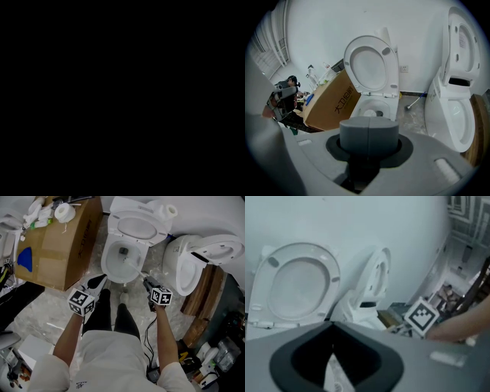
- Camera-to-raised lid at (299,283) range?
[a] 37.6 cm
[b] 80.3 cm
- [a] 37.6 cm
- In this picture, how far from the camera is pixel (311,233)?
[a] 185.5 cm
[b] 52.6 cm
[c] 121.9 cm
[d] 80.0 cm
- [b] 52.6 cm
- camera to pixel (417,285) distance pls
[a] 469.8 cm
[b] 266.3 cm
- [b] 266.3 cm
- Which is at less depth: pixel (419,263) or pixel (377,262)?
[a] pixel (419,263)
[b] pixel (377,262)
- [b] pixel (377,262)
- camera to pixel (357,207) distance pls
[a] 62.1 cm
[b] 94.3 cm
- [a] 62.1 cm
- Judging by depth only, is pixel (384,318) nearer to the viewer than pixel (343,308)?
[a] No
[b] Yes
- [a] No
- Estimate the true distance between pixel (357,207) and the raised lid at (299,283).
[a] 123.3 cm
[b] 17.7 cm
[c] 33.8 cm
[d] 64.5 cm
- [d] 64.5 cm
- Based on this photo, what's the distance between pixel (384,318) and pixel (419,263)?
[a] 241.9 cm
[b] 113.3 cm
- [b] 113.3 cm
